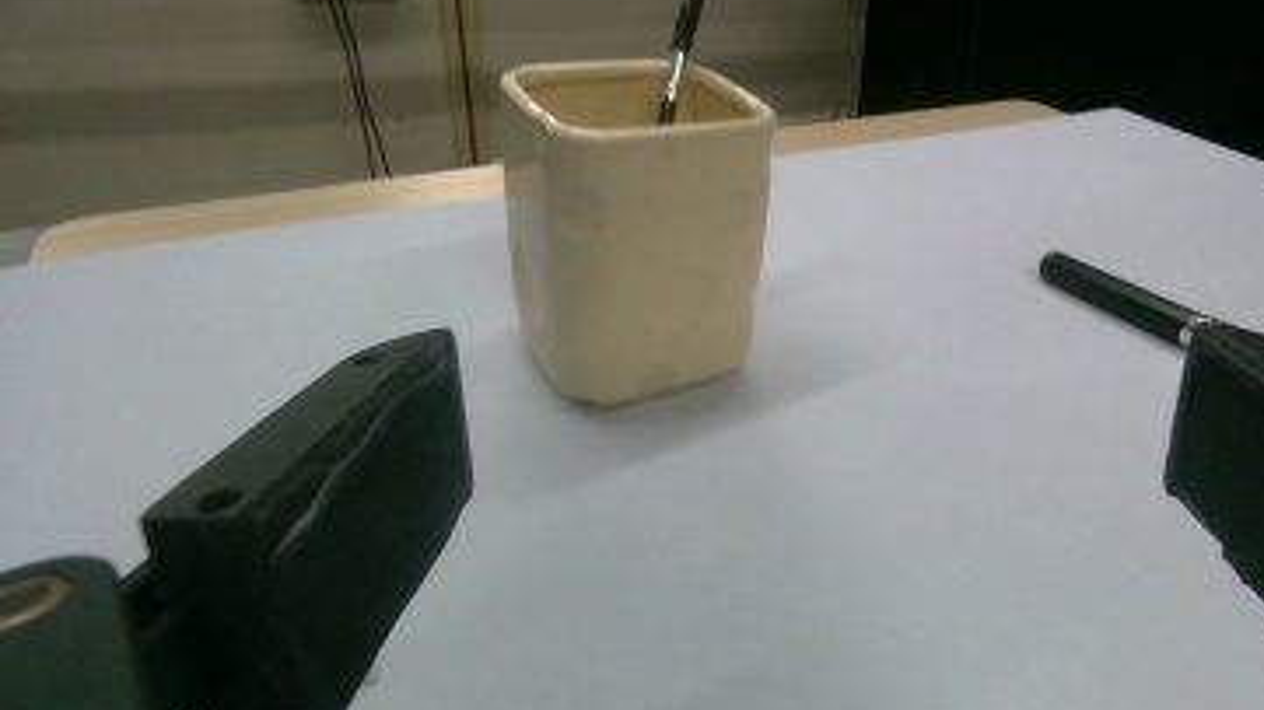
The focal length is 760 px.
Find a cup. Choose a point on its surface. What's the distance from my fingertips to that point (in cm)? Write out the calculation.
Where the fingertips would meet: at (808, 357), depth ≈ 11.4 cm
Cup: at (635, 194), depth ≈ 23.8 cm
Forward = object depth - fingertip depth = 23.8 - 11.4 = 12.4 cm
Right of the fingertips ≈ -4.3 cm
Down from the fingertips ≈ -4.3 cm
Straight-line distance = sqrt(forward^2 + right^2 + down^2) = sqrt(12.4^2 + (-4.3)^2 + (-4.3)^2) = 13.8 cm
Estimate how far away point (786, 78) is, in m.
1.881
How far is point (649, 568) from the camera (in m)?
0.227
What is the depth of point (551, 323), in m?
0.268
